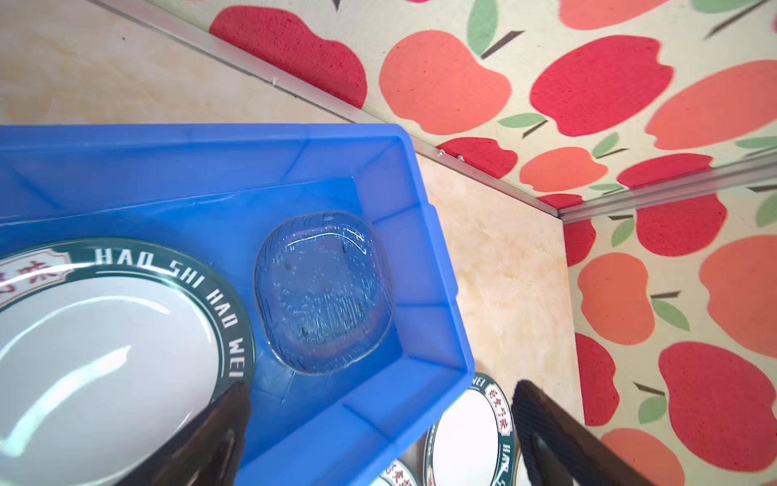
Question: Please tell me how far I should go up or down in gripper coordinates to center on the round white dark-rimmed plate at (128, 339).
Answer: down by 5.8 cm

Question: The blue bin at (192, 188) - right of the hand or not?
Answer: no

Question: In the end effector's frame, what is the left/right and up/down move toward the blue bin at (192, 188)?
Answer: left by 14.7 cm; up by 2.5 cm

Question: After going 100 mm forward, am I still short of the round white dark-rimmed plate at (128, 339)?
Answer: no

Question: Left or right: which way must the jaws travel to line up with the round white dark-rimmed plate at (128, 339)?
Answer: left

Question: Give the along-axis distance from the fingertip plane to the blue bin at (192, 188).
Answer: around 14.8 cm

